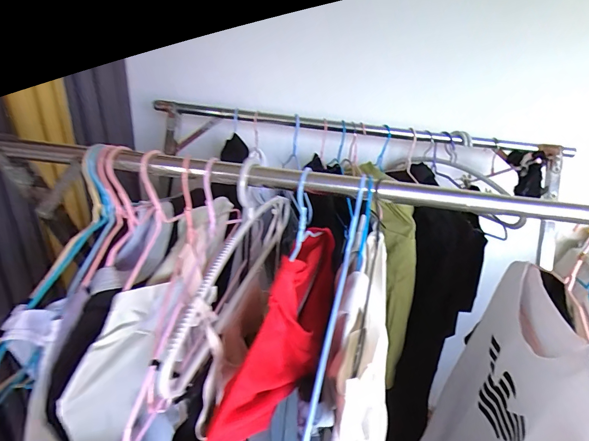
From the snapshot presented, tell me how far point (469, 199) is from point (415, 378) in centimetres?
69.3

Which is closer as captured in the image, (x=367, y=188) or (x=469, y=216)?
(x=367, y=188)

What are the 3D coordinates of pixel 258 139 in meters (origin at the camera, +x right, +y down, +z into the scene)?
(-0.090, -0.213, 0.904)

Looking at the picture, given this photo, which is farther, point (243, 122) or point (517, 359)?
point (243, 122)

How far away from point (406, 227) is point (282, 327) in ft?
1.481

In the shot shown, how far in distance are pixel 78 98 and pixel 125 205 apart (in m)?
0.746

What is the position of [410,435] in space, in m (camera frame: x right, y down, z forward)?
(0.326, 0.597, 0.925)

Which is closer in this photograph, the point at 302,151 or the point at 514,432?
the point at 514,432

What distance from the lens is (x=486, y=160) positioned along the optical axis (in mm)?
864

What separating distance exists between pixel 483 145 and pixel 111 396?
0.861 metres

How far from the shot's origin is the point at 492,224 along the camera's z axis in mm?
863

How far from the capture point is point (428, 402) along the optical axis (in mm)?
899

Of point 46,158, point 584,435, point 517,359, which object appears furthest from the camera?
point 517,359

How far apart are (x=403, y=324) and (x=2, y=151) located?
78.6cm

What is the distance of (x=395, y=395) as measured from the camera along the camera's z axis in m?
0.930

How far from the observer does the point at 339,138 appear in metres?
0.830

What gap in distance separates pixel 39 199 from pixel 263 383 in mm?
445

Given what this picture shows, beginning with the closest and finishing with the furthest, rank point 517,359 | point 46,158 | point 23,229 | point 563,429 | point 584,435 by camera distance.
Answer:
point 584,435 < point 563,429 < point 46,158 < point 517,359 < point 23,229

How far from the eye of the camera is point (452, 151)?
2.650 ft

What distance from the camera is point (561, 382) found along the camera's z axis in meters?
0.366

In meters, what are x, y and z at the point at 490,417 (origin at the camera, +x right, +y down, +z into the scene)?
(0.341, 0.341, 0.566)

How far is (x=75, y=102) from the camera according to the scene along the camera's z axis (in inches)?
41.22

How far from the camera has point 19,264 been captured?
2.578 feet
